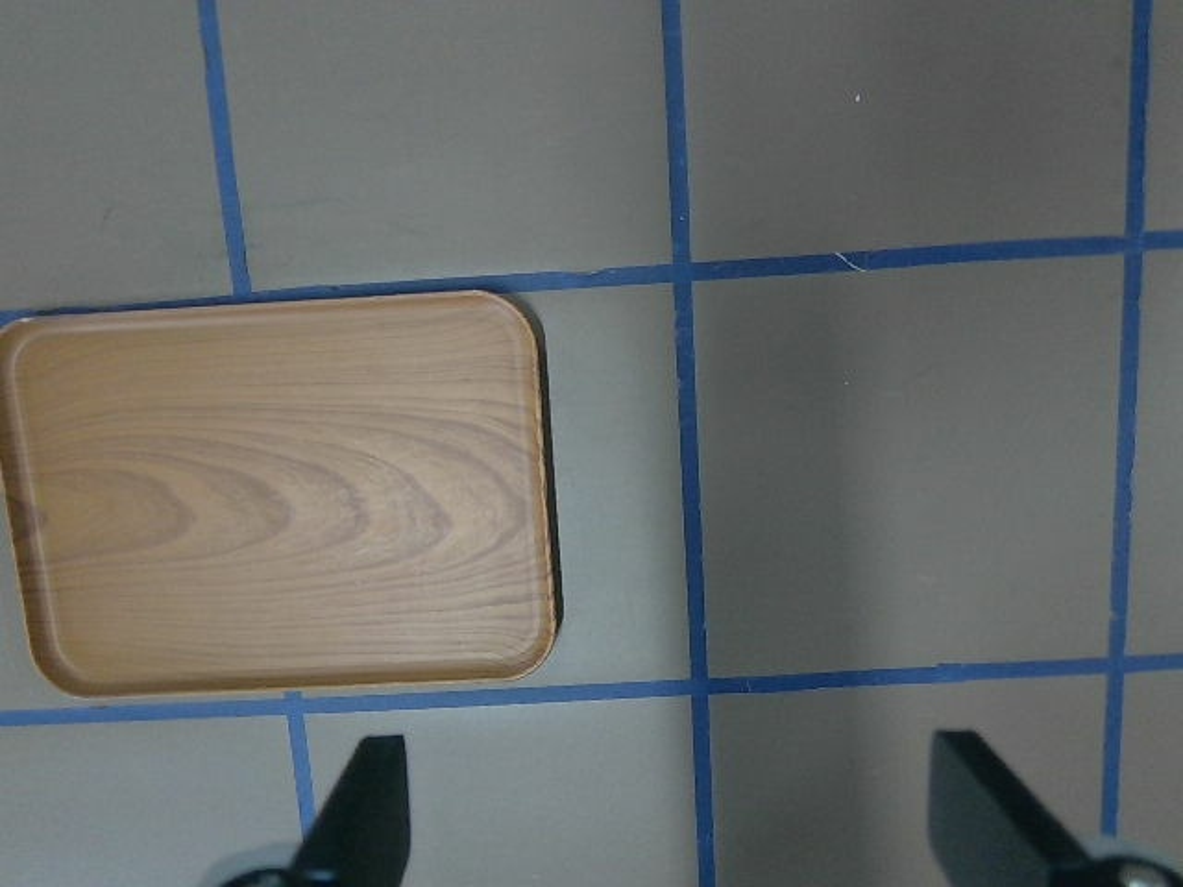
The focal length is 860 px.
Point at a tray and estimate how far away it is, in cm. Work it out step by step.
Position in the image: (285, 494)
Opposite edges: (265, 305), (286, 685)
Size in pixels = sqrt((286 - 265)^2 + (685 - 305)^2) = 381 px
Actual size ≈ 22.4 cm
Distance = focal length * actual size / size in pixels = 860 * 22.4 / 381 = 50.6 cm
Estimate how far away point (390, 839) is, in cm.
13.7
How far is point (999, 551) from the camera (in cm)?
49.1
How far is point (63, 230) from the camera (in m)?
0.472
